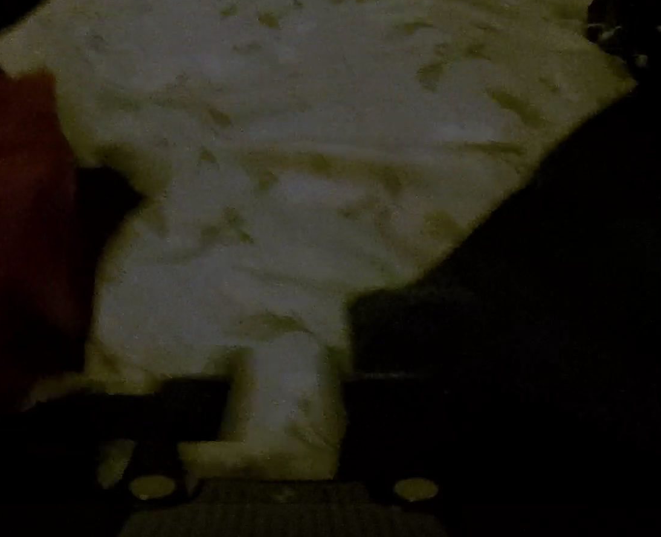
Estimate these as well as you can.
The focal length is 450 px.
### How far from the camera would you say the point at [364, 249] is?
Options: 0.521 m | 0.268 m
0.268 m

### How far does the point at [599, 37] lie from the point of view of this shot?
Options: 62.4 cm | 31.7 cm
31.7 cm

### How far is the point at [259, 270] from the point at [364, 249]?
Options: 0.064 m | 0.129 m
0.064 m

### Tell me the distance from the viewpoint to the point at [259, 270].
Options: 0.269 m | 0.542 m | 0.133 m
0.269 m

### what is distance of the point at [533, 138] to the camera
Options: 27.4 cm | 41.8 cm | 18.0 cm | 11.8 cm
27.4 cm

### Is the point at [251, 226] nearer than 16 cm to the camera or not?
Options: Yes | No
No

